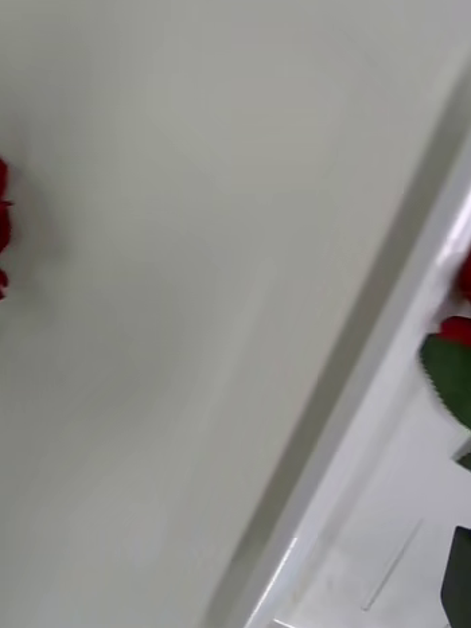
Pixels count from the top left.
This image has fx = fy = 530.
(1) What's the camera's distance to the point at (295,513)?
A) 34.2 inches B) 19.5 inches C) 11.2 inches D) 59.8 inches
Solution: C
(2) Which has more distance from the camera: the point at (407,521) or the point at (168,81)?
A) the point at (407,521) B) the point at (168,81)
Solution: A
(3) I'd like the distance from the camera to the point at (228,97).
A) 3.0 inches B) 10.0 inches C) 5.5 inches
Solution: B
(4) distance camera the point at (32,436)
A) 52.2 inches B) 25.8 inches C) 105.7 inches D) 12.7 inches
Solution: D
(5) From the camera, how far is the point at (463,379)?
A) 5.2 inches B) 10.6 inches
Solution: B
(6) how about the point at (354,394), is it farther than 21 inches from the camera
A) No B) Yes
Solution: A
(7) In the actual world, the point at (407,521) is how far from the point at (295,513)?
A) 30.3 inches B) 13.8 inches C) 2.9 inches D) 6.3 inches
Solution: C
